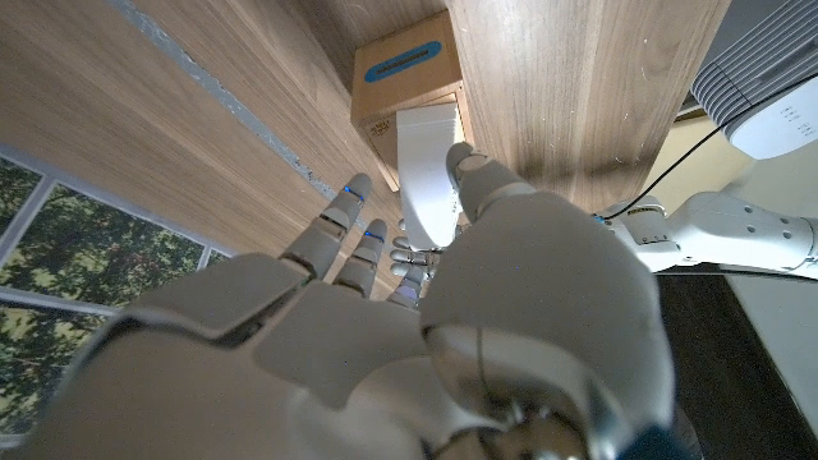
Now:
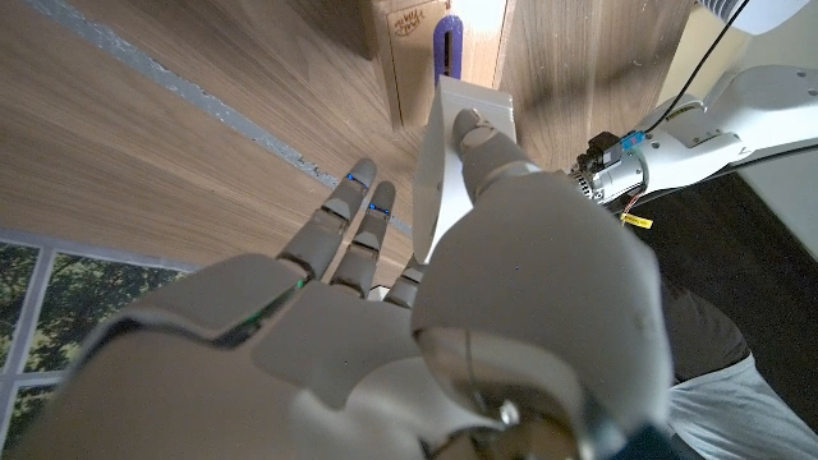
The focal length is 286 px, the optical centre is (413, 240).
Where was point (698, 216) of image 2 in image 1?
[683, 311]
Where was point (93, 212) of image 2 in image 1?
[100, 157]
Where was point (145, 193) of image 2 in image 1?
[150, 154]
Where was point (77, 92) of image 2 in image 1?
[112, 59]
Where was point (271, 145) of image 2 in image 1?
[273, 143]
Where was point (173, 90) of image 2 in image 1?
[195, 78]
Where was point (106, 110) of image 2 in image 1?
[134, 79]
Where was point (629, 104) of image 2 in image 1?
[611, 192]
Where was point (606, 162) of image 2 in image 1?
hidden
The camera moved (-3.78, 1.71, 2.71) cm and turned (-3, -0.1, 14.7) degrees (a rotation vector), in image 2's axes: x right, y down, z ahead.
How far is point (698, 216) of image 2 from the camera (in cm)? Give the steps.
Same point in image 1: (683, 311)
Lens distortion: small
With the camera's turn undone = (683, 311) rotated by (3, 0.1, -14.7) degrees = (690, 225)
Disparity in y = 225 - 216 = 9 px, too small to triangulate
Depth by eye: about 183.8 cm
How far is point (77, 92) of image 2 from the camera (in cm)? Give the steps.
Same point in image 1: (112, 59)
Lens distortion: small, but non-square pixels can throw off triangulation
Depth by eye: about 22.6 cm
